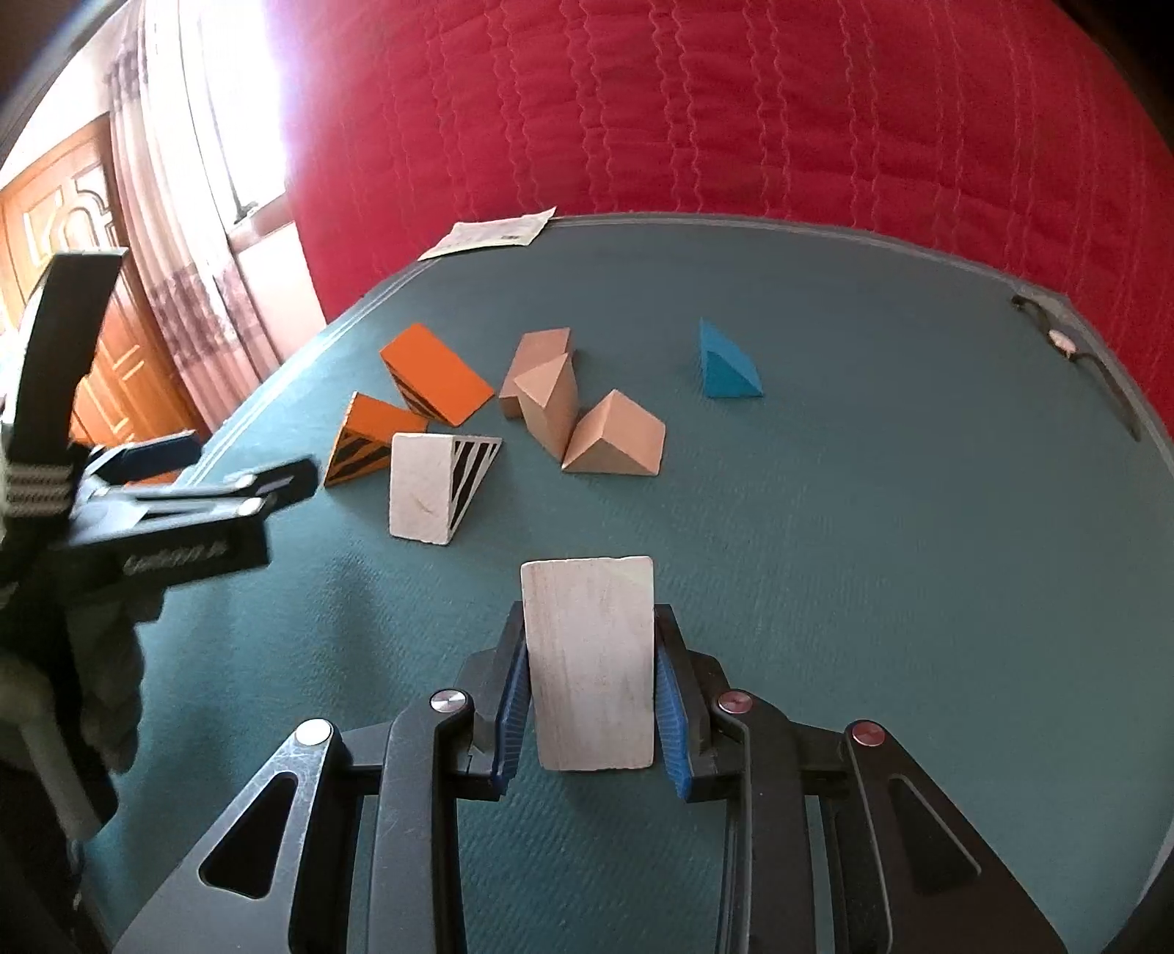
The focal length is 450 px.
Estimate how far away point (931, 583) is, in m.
0.118
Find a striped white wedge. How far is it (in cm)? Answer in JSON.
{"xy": [441, 489], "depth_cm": 16.2}
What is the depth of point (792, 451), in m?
0.168
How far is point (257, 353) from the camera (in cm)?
147.4
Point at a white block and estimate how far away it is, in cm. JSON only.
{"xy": [591, 665], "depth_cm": 9.9}
